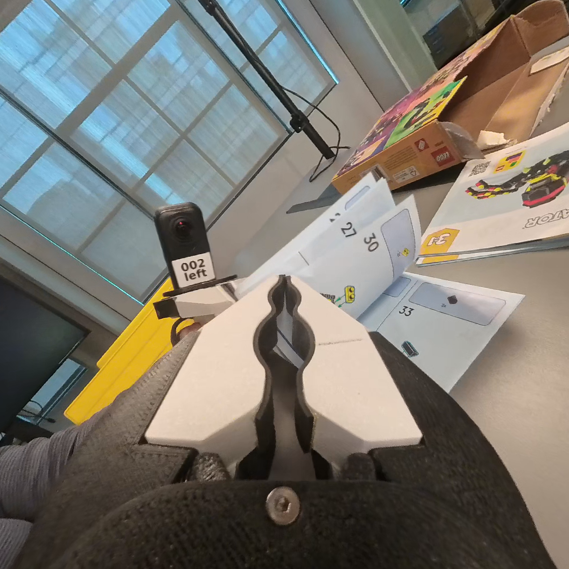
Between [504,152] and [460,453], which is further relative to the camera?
[504,152]

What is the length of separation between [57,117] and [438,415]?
3.357 meters

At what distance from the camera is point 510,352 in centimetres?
12.8

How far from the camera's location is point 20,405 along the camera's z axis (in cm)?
128.2

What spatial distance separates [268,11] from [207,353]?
375.2cm

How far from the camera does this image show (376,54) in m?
2.823

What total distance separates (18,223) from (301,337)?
10.682 ft

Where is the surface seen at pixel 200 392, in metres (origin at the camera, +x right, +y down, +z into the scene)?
(-0.022, 0.028, 0.074)

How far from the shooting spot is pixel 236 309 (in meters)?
0.107

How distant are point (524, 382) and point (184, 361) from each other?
5.18 inches

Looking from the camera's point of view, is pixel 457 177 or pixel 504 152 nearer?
pixel 504 152

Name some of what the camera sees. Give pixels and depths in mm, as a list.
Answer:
- opened cardboard set box (428, 132): 252 mm
- booklet (401, 241): 170 mm
- grey table (559, 388): 106 mm

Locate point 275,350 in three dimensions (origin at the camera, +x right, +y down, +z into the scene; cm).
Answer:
(-0.6, 4.0, 17.1)

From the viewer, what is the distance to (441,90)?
277 millimetres

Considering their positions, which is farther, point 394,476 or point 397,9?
point 397,9

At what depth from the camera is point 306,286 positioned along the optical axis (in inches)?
4.79

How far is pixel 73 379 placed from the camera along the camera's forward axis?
7.932 ft

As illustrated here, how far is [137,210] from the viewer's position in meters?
2.745
